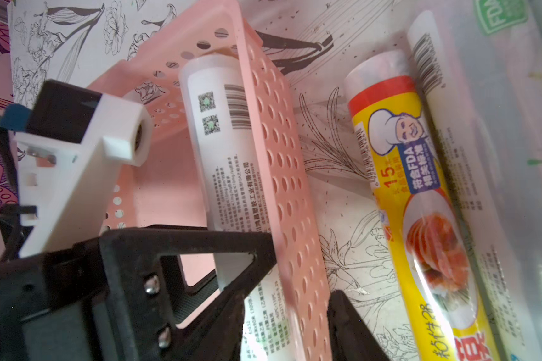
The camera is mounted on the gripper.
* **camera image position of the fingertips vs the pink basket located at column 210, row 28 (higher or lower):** lower
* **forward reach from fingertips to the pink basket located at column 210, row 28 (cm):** 8.0
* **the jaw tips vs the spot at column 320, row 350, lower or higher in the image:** higher
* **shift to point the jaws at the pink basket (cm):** left 4.5 and up 10.7
